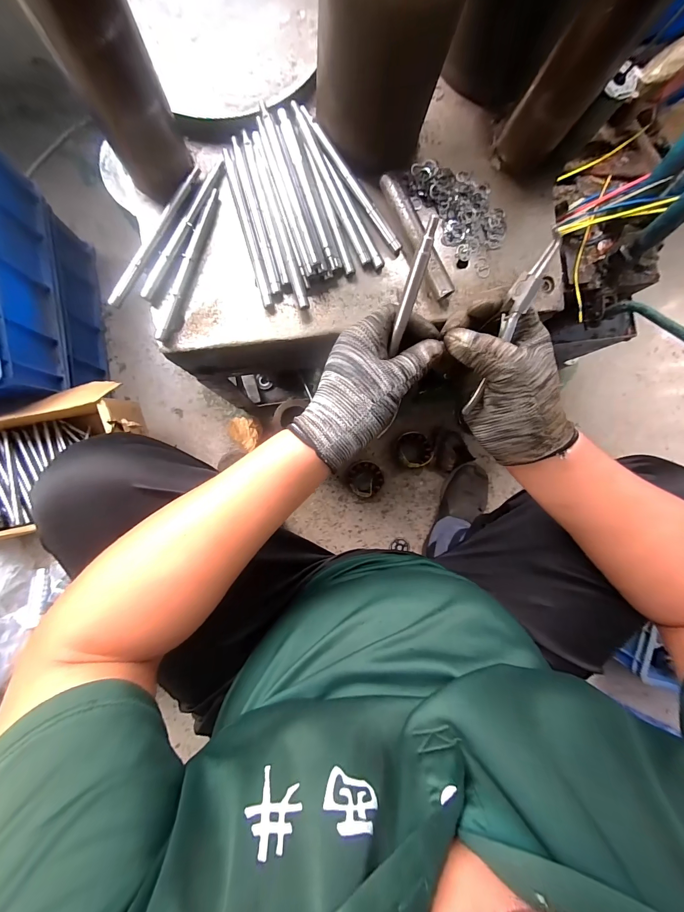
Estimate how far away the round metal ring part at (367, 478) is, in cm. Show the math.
Opposite edges: (365, 461), (365, 500)
Physical span ≈ 9.3 cm
Apparent span = 500 − 461 = 39 px
Focal length ≈ 340 px
Depth = focal length × physical span ÷ apparent span = 340 × 9.3 ÷ 39 = 81.1 cm
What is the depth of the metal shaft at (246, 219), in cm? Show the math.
Opposite edges: (225, 149), (270, 311)
Physical span ≈ 17.6 cm
Apparent span = √((270 − 225)² + (311 − 149)²) = 168 px
Depth = focal length × physical span ÷ apparent span = 340 × 17.6 ÷ 168 = 35.6 cm
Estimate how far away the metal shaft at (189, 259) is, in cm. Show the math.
Opposite edges: (219, 197), (156, 341)
Physical span ≈ 16.1 cm
Apparent span = √((219 − 156)² + (341 − 197)²) = 157 px
Depth = focal length × physical span ÷ apparent span = 340 × 16.1 ÷ 157 = 34.9 cm
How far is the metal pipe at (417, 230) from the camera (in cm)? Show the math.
Opposite edges: (384, 174), (446, 298)
Physical span ≈ 14.9 cm
Apparent span = √((446 − 384)² + (298 − 174)²) = 139 px
Depth = focal length × physical span ÷ apparent span = 340 × 14.9 ÷ 139 = 36.4 cm
